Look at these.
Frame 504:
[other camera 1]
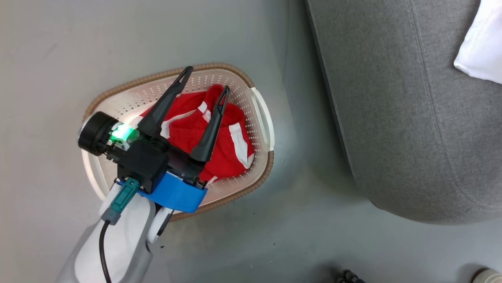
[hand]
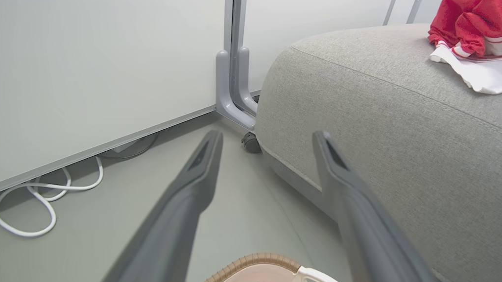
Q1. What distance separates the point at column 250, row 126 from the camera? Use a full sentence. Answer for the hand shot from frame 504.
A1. The depth of the point at column 250, row 126 is 675 mm.

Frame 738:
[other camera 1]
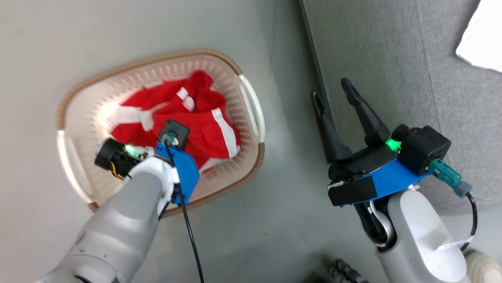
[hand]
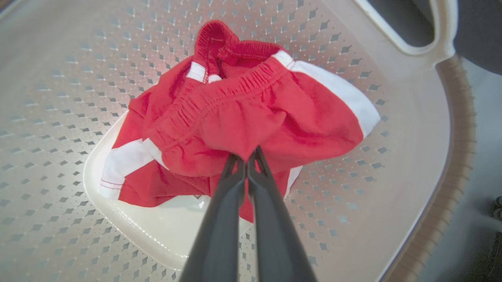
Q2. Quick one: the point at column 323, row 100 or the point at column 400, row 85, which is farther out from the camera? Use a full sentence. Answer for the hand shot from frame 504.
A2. Comparing how far the point at column 400, row 85 and the point at column 323, row 100 are from the camera, the farther is the point at column 323, row 100.

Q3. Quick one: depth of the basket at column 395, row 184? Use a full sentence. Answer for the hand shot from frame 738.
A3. Seen from the camera, the basket at column 395, row 184 lies at a depth of 118 mm.

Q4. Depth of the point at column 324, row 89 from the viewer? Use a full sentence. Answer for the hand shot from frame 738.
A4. The depth of the point at column 324, row 89 is 120 mm.

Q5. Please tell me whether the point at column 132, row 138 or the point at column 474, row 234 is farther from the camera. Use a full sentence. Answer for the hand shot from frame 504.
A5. Between the point at column 132, row 138 and the point at column 474, row 234, the greater distance from the camera belongs to the point at column 132, row 138.

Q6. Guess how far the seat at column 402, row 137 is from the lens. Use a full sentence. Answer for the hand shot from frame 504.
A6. In camera coordinates, the seat at column 402, row 137 has a depth of 289 mm.

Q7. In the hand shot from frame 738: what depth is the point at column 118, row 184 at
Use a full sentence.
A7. The point at column 118, row 184 has a depth from the camera of 200 mm.

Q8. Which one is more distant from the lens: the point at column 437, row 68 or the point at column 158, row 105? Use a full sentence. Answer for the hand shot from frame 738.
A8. Of the point at column 437, row 68 and the point at column 158, row 105, the camera is farther from the point at column 158, row 105.

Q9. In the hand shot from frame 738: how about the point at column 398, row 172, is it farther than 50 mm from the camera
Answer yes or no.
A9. yes

